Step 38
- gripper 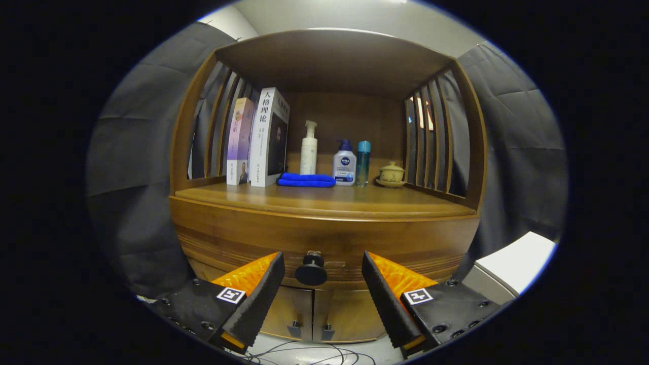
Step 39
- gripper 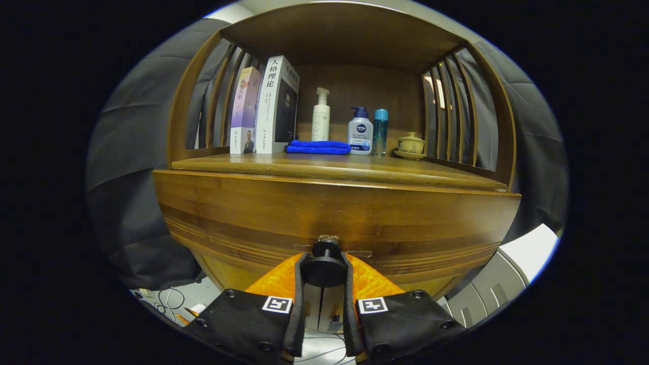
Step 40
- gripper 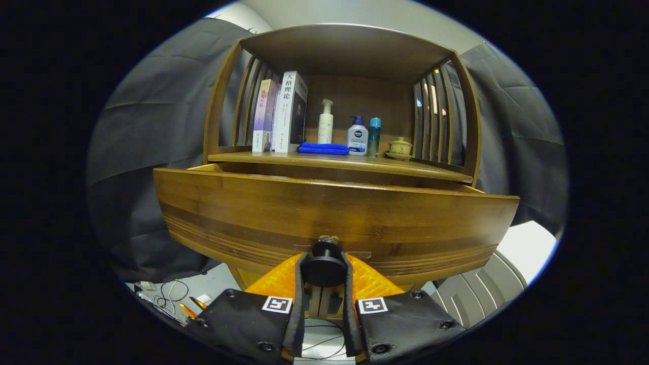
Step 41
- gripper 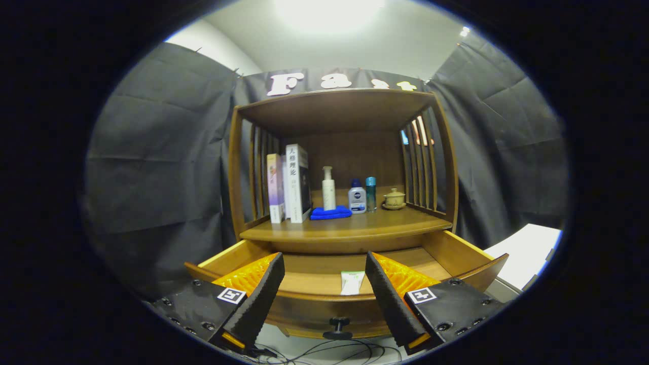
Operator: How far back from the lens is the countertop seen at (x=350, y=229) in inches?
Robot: 15.4 in
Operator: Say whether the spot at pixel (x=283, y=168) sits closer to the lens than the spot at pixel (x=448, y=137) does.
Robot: no
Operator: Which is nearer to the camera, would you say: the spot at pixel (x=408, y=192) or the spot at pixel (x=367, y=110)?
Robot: the spot at pixel (x=367, y=110)
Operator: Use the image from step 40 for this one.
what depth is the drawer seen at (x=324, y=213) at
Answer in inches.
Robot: 5.4 in
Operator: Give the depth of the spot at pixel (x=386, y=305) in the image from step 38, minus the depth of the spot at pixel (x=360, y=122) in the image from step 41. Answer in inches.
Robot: -19.5 in
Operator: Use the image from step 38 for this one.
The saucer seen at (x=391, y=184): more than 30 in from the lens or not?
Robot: no
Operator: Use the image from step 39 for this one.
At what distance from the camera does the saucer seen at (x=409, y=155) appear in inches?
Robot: 15.1 in
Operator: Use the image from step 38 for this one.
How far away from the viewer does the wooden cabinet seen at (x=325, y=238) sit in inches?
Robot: 7.6 in
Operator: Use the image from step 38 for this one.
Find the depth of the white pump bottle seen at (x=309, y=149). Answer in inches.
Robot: 16.9 in
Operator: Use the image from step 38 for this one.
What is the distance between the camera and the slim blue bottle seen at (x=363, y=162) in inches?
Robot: 17.7 in
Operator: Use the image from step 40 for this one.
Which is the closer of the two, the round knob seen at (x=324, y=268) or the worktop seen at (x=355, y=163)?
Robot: the round knob
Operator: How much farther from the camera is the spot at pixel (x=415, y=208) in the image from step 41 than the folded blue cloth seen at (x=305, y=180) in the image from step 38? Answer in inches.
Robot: 6.6 in
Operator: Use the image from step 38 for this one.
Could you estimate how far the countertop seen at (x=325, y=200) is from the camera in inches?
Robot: 10.2 in
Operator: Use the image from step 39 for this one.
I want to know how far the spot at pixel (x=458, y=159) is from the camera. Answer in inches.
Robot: 10.8 in
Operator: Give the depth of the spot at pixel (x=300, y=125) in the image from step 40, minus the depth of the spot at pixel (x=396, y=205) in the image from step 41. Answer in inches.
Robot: -3.6 in
